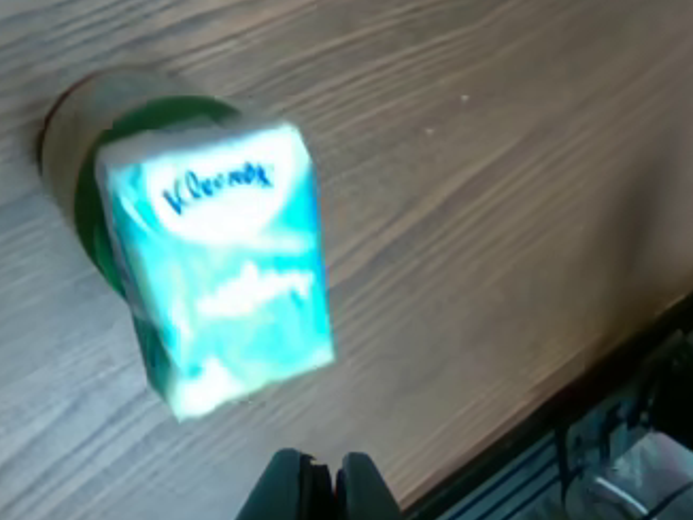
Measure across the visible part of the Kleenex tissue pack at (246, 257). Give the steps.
Real size: about 5.3 cm
Opposite edges: (124, 284), (319, 242)
Size in the image = sqrt((319 - 124)^2 + (284 - 242)^2) = 199 px
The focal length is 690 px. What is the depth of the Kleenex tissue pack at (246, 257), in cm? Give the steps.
Depth = focal length * real size / size in the image = 690 * 5.3 / 199 = 18.4 cm
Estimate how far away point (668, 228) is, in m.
0.479
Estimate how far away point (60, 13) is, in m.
0.239
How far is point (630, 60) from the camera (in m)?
0.397
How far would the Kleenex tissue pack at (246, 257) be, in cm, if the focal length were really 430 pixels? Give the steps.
Depth = focal length * real size / size in the image = 430 * 5.3 / 199 = 11.5 cm
